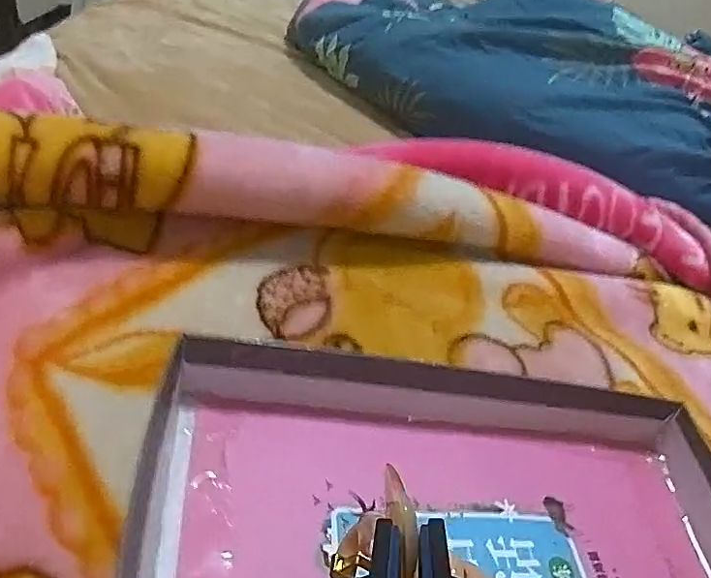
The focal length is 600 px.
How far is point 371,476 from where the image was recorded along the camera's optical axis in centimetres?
28.1

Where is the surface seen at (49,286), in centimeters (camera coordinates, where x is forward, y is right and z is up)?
(33.8, -19.0, 0.9)

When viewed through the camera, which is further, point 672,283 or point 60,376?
point 672,283

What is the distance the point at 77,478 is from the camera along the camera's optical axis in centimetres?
24.0

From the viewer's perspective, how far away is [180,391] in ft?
0.940

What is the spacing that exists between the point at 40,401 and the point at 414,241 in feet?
0.957

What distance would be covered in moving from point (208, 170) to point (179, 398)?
15.9 centimetres

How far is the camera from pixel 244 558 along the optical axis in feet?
0.753

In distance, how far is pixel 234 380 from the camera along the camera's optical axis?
0.294 meters

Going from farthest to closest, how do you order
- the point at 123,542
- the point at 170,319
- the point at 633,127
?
the point at 633,127, the point at 170,319, the point at 123,542

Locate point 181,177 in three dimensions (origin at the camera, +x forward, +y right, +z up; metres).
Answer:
(0.367, -0.111, 0.074)

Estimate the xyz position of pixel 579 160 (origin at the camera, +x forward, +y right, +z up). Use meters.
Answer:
(0.581, 0.227, 0.141)

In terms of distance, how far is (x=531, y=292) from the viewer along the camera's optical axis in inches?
17.64

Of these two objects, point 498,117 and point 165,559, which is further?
point 498,117

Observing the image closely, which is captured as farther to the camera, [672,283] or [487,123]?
[487,123]

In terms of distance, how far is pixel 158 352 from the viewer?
31.5 cm

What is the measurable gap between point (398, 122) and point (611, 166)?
264 mm

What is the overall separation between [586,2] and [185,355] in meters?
0.662

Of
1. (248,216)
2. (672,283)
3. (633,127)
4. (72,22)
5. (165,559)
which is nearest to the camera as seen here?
(165,559)

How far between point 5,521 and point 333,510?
5.98 inches

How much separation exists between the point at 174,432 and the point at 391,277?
0.675 ft

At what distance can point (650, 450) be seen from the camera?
34.2 cm

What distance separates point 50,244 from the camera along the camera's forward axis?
1.166ft
